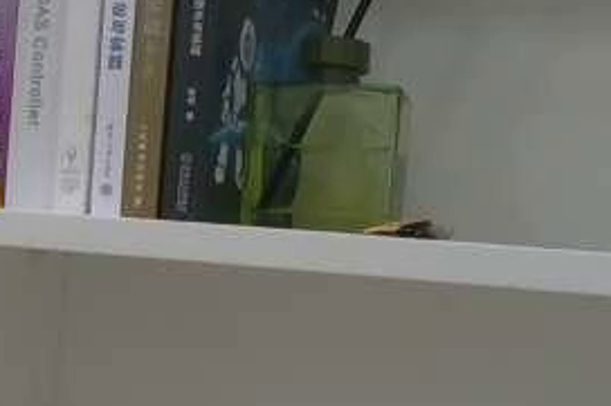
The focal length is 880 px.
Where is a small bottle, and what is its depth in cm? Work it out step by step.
Pixel: (329, 135)
Edge pixels: (250, 127), (405, 138)
Span in pixels = √((405 - 250)² + (138 - 127)²) = 155 px
True span ≈ 8.8 cm
Distance = focal length · true span / span in pixels = 880 · 8.8 / 155 = 50.0 cm
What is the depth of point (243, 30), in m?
0.483
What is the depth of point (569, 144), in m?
0.586
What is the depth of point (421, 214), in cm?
61.0
